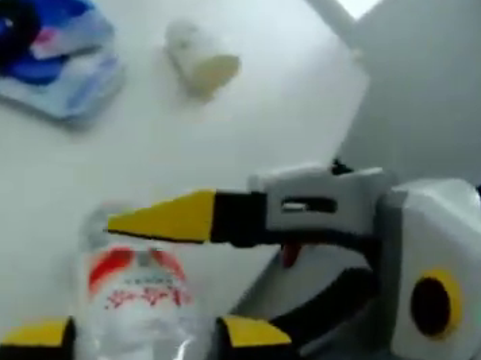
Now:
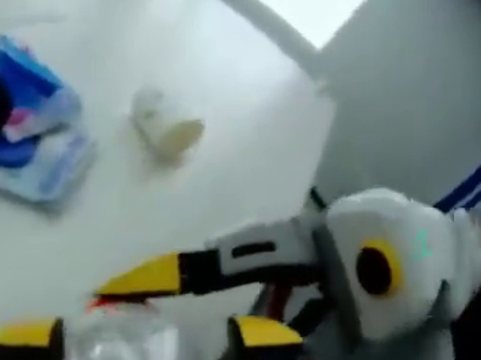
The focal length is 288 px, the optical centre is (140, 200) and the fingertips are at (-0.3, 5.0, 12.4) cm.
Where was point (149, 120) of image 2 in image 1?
[183, 51]
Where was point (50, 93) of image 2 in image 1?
[81, 12]
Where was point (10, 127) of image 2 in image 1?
[37, 45]
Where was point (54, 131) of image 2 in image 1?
[84, 52]
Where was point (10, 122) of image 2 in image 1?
[37, 40]
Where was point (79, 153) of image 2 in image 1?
[109, 73]
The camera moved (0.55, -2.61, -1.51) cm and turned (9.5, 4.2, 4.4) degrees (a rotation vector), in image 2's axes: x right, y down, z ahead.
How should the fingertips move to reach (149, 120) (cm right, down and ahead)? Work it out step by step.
Same point in image 1: (183, 51)
Lens distortion: too large to triangulate
Depth ≈ 33.8 cm
Right of the camera ≈ 1.0 cm
Down from the camera ≈ -9.7 cm
From the fingertips = (right, down, depth) - fingertips = (1.0, -9.7, 33.8) - (-0.3, 5.0, 12.4) = (1.3, -14.7, 21.4) cm
Is that point where the fingertips would close? no
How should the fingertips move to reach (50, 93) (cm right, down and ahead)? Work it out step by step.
Same point in image 1: (81, 12)
Lens distortion: too large to triangulate
Depth ≈ 26.0 cm
Right of the camera ≈ -8.9 cm
Down from the camera ≈ -10.6 cm
From the fingertips = (right, down, depth) - fingertips = (-8.9, -10.6, 26.0) - (-0.3, 5.0, 12.4) = (-8.6, -15.6, 13.6) cm
Is that point where the fingertips would close? no
